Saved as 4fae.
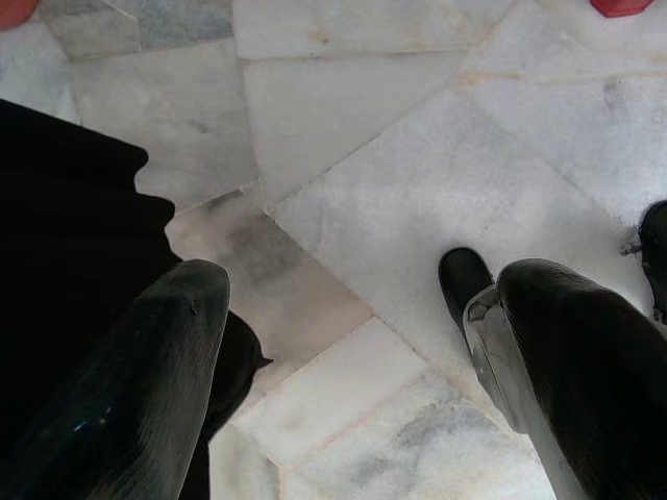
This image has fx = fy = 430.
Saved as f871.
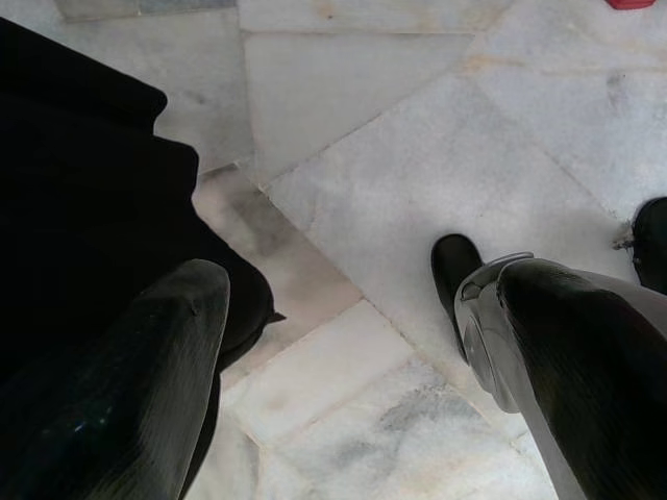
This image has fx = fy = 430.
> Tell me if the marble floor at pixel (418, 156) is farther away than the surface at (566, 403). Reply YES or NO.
YES
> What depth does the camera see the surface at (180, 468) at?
around 3.0 in
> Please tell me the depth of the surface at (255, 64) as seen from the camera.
around 25.7 in
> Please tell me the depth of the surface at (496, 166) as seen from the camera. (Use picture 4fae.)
around 24.0 in
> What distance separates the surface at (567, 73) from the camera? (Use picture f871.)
around 23.0 in
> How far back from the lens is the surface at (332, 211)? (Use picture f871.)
around 25.4 in
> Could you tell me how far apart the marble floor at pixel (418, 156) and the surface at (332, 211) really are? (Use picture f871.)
around 5.9 in
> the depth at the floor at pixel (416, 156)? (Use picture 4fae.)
around 24.7 in
